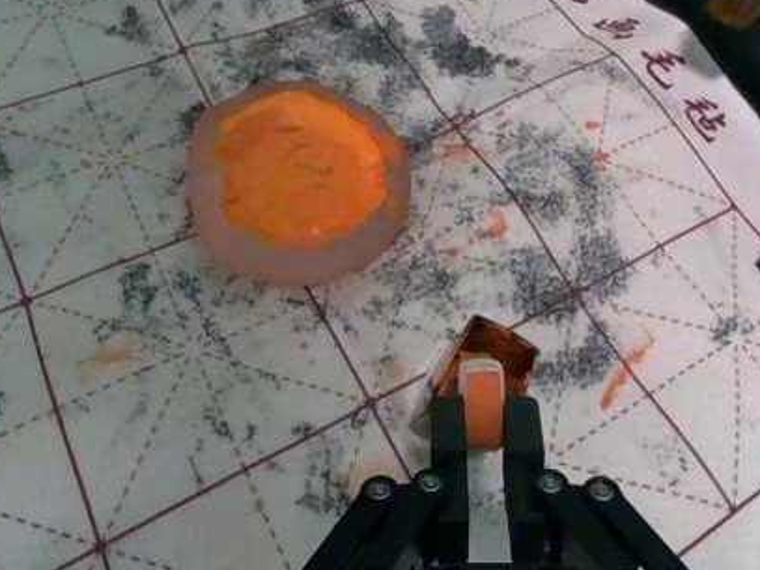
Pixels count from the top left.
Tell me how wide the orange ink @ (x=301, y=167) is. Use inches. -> Best guess: 3.1 inches.
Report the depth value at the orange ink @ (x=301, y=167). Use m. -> It's roughly 0.317 meters from the lens.
